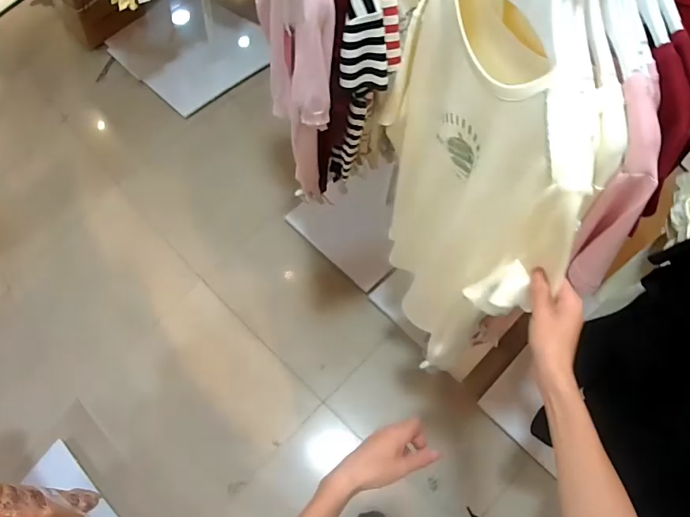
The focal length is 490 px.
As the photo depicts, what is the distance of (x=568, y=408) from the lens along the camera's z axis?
0.425 metres

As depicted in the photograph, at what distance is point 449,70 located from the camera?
0.629 m

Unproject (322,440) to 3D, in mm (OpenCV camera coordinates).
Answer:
(-74, 541, 1387)

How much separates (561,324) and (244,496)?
1.215 meters

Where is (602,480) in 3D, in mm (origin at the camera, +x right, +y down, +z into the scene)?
(241, 204, 377)

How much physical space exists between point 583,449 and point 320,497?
0.890 feet

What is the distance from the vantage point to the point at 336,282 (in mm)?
1663

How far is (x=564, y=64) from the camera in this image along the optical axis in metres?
0.405

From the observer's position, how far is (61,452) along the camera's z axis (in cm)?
135.9

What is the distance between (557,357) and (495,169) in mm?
225

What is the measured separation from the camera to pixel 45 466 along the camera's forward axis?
132.4cm

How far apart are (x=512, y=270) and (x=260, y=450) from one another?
1143mm

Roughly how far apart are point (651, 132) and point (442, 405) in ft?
3.860

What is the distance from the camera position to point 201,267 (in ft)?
5.513

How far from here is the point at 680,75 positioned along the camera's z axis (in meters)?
0.476

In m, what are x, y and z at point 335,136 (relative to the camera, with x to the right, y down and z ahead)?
(-0.019, -0.199, 0.780)

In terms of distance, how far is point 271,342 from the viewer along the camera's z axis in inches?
62.87
